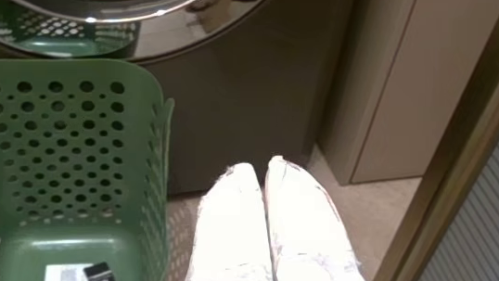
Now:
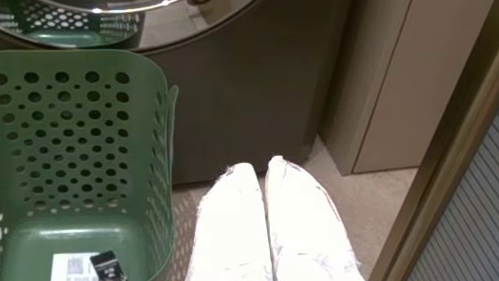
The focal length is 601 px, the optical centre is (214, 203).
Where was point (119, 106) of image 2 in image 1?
[113, 116]
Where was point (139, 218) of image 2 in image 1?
[134, 229]
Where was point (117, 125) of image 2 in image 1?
[111, 135]
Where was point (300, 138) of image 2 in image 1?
[298, 147]
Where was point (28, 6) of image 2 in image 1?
[21, 13]
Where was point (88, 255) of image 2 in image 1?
[82, 266]
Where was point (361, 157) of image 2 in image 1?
[359, 166]
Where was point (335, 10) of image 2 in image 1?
[334, 19]
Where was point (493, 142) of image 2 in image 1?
[497, 162]
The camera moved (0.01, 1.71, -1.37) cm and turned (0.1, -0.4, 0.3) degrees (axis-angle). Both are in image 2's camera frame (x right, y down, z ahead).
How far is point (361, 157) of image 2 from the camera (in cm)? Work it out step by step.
Same point in image 1: (359, 166)
Lens distortion: small
Corrected for the turn = (359, 166) rotated by (-0.1, 0.4, -0.3) degrees = (363, 166)
Disparity in y = 166 − 157 = 9 px, too small to triangulate
Estimated depth ≈ 104.1 cm
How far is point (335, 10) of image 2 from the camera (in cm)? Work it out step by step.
Same point in image 1: (334, 19)
Lens distortion: small
Corrected for the turn = (334, 19) rotated by (-0.1, 0.4, -0.3) degrees = (337, 19)
Disparity in y = 19 − 10 = 9 px, too small to triangulate
Estimated depth ≈ 84.8 cm
